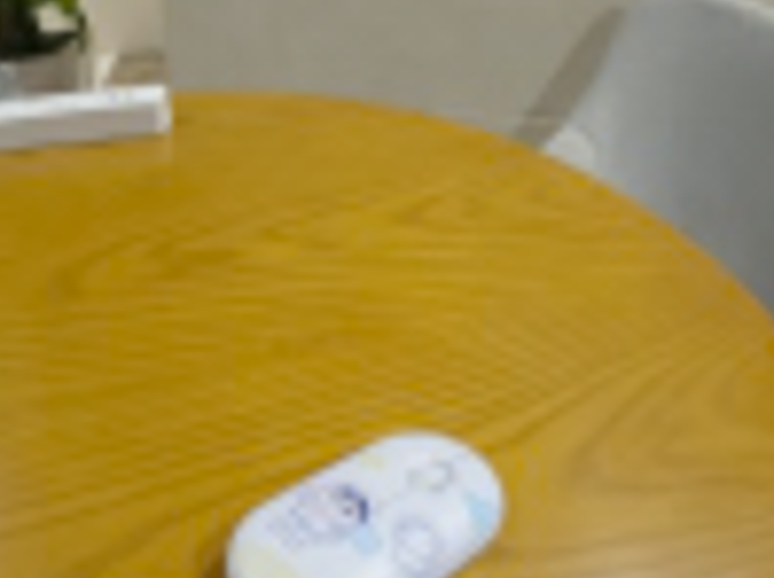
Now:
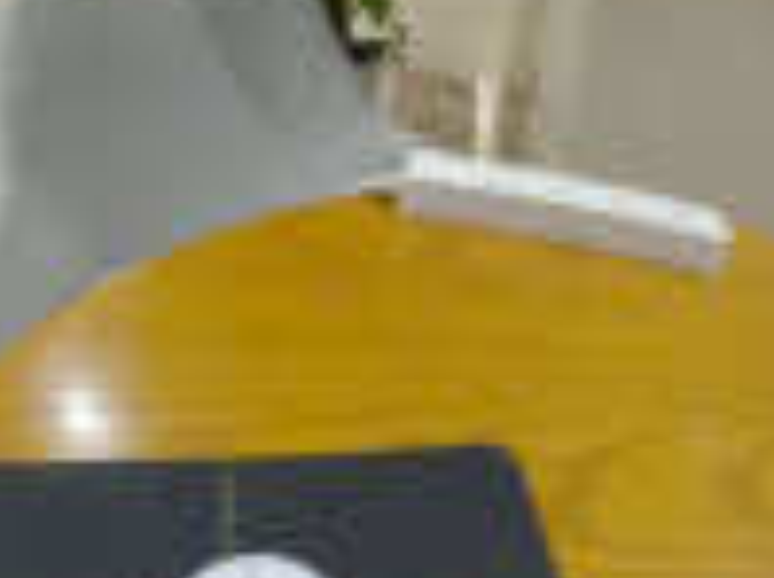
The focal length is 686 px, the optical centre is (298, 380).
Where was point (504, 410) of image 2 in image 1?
out of view
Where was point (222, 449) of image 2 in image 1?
out of view
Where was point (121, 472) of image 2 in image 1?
out of view
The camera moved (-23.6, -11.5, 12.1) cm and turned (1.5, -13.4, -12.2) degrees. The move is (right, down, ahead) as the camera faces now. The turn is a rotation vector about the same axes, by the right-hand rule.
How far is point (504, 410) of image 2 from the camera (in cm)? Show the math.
In image 1: out of view, so can't triangulate
Depth ≈ 31.2 cm
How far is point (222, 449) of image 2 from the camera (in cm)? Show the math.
In image 1: out of view, so can't triangulate
Depth ≈ 29.4 cm
